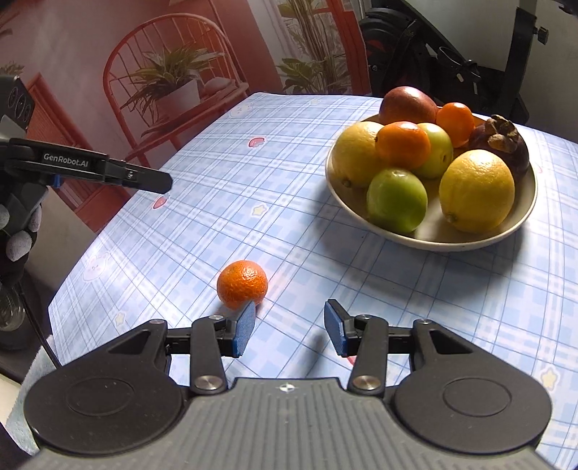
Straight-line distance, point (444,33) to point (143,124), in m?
1.188 m.

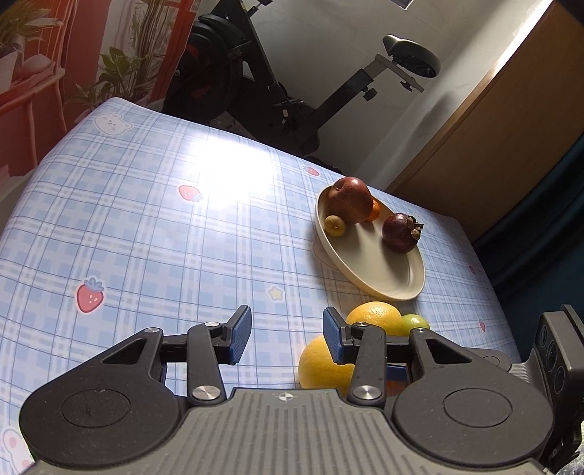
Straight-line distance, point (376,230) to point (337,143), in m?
0.913 m.

